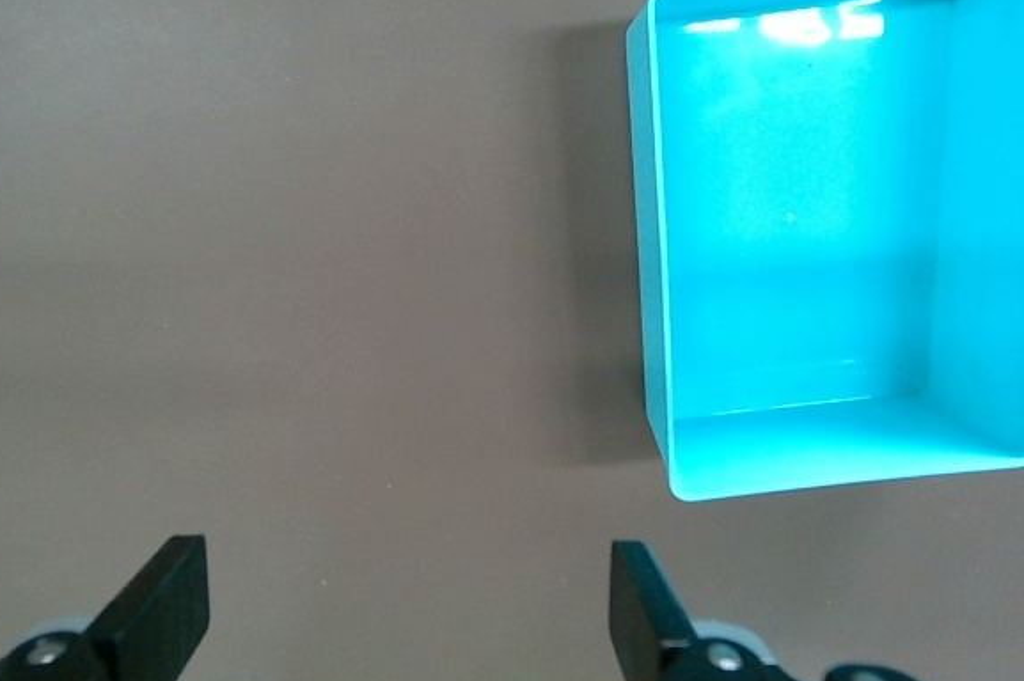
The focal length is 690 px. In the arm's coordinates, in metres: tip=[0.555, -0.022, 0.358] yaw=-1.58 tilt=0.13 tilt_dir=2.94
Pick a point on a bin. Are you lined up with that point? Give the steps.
Bin: pixel (655, 270)
Where the gripper would land: (451, 271)
Error right in the picture ≈ 0.132 m
Error up in the picture ≈ 0.013 m
Picture right, in the arm's axes = (cos(yaw), sin(yaw)) = (cos(-1.58), sin(-1.58)) = (-0.009, -1.000)
Picture up, in the arm's axes = (-sin(yaw), cos(yaw)) = (1.000, -0.009)
Move = error right · picture right + error up · picture up = 0.132 · (-0.009, -1.000) + 0.013 · (1.000, -0.009) = (0.012, -0.132) m
New position = tip + move = (0.555, -0.022) + (0.012, -0.132) = (0.567, -0.154) m
Distance to move = √(0.012² + (-0.132)²) = 0.133 m
Lined up (within 0.02 m)? 0.133 ≥ 0.02, so no
